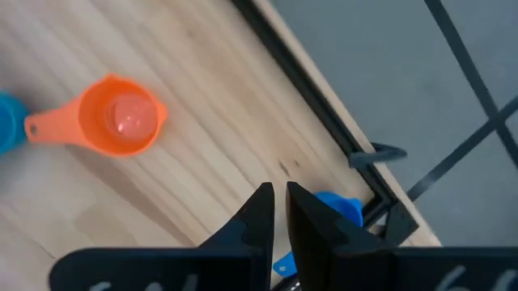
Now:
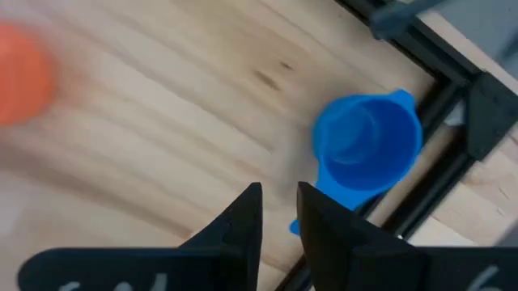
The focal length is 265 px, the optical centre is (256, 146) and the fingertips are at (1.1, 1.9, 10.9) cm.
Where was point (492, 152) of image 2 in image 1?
[399, 244]
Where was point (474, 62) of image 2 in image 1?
[395, 193]
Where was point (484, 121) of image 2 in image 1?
[395, 227]
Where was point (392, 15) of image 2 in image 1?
[361, 158]
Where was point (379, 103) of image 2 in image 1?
[344, 202]
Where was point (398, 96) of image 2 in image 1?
[354, 202]
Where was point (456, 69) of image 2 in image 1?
[386, 194]
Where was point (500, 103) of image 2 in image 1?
[404, 219]
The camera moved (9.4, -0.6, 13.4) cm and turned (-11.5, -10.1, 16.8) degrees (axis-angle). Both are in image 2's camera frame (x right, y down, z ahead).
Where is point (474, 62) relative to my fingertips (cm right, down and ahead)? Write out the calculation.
In image 1: (395, 193)
Lens distortion: small, but there's too little parallax to triangulate reliably
Estimated depth ≈ 23.2 cm
Right of the camera ≈ 19.4 cm
Down from the camera ≈ -7.4 cm
Offset = (right, down, depth) − fingertips = (19.4, -7.4, 23.2) − (1.1, 1.9, 10.9) = (18.3, -9.3, 12.3) cm
Would the fingertips close on that exact spot? no
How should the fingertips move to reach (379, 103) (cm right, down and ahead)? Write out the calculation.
In image 1: (344, 202)
Lens distortion: small
Without the rotation = (344, 202) rotated by (11.5, 10.1, -16.8) degrees = (403, 114)
Shift in x = 403 − 379 = 24 px
Pixels from centre = 403 − 256 = 147 px
Depth = (focal length × move right − pixels from centre × move ahead) ÷ shift = (265 × 9.4 − 147 × 13.4) ÷ 24 = (2491 − 1969.8) ÷ 24 = 521.2 ÷ 24 = 21.7 cm
Right of the camera = (x − centre x) × depth ÷ focal length = (379 − 256) × 21.7 ÷ 265 = 10.1 cm
Down from the camera = (y − centre y) × depth ÷ focal length = (103 − 146) × 21.7 ÷ 265 = -3.5 cm
Offset = (right, down, depth) − fingertips = (10.1, -3.5, 21.7) − (1.1, 1.9, 10.9) = (9.0, -5.4, 10.8) cm
Would the fingertips close on that exact spot? no
